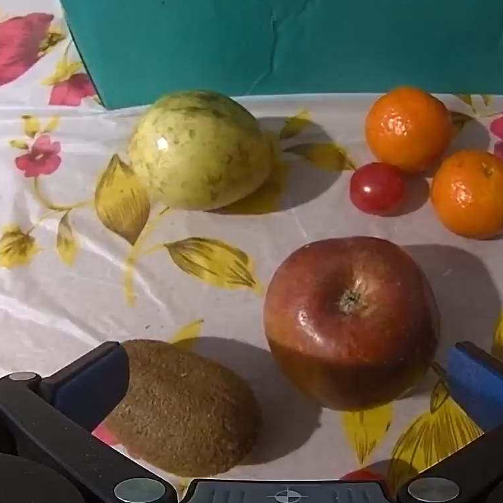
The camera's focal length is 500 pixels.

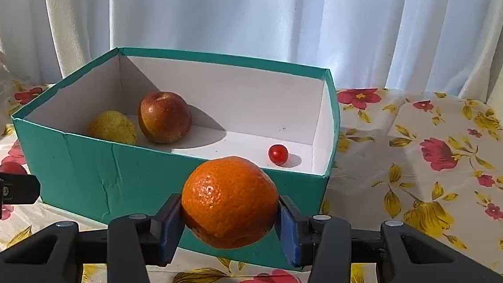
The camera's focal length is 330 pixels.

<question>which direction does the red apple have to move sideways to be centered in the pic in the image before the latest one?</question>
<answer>left</answer>
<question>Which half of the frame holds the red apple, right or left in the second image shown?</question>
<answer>left</answer>
